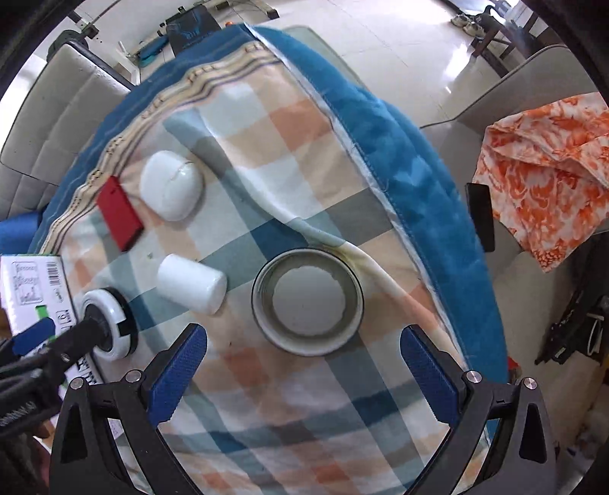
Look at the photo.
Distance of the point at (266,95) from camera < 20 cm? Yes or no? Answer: yes
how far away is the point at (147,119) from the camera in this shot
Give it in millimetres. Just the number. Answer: 136
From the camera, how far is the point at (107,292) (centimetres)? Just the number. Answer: 16.2
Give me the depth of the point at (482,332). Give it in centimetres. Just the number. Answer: 13.3
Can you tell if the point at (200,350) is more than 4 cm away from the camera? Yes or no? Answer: yes
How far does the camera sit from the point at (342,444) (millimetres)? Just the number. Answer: 150
